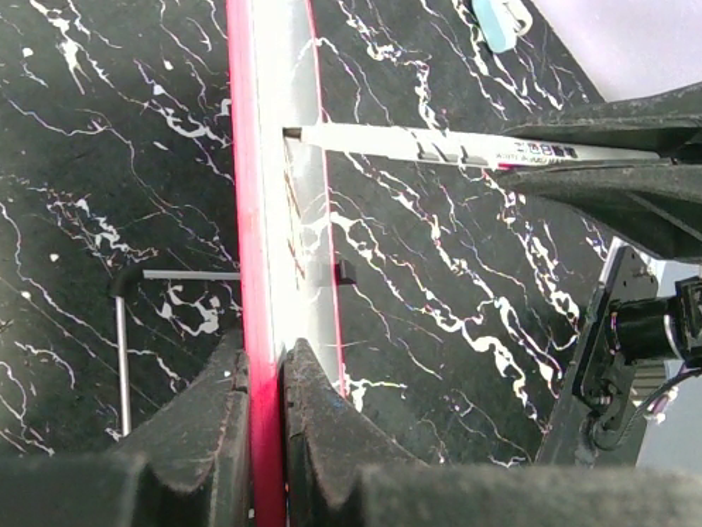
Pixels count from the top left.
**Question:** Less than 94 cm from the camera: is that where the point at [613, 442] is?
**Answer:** yep

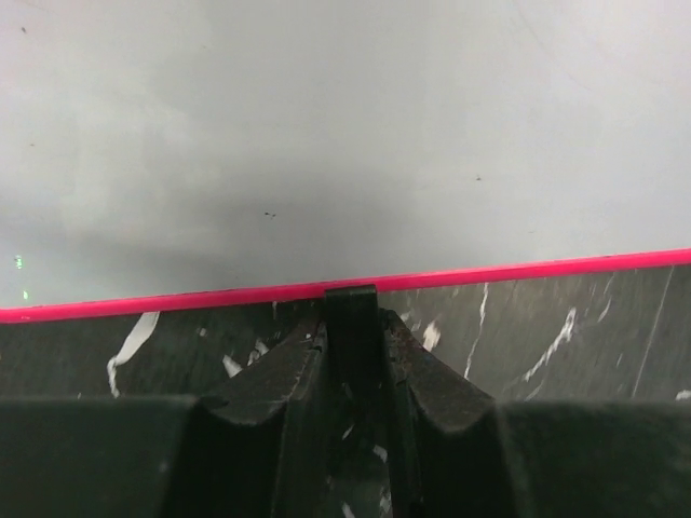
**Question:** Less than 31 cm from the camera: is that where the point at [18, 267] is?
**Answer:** yep

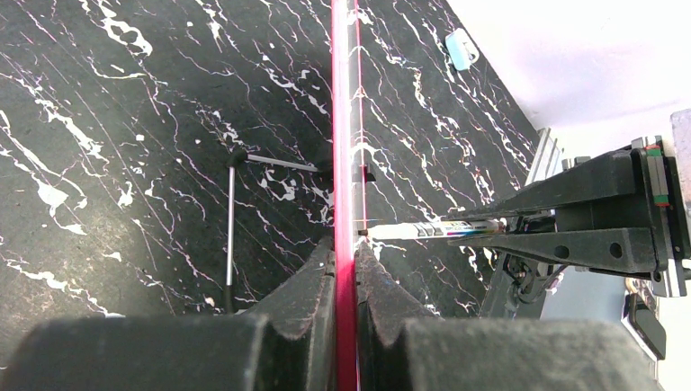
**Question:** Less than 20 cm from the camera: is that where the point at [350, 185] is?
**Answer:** yep

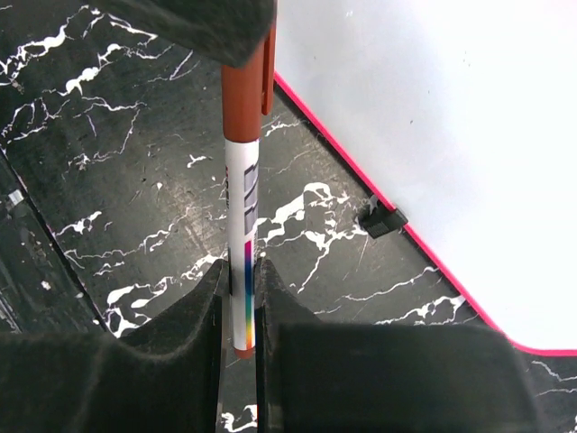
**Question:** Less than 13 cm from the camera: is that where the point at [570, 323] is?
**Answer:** nope

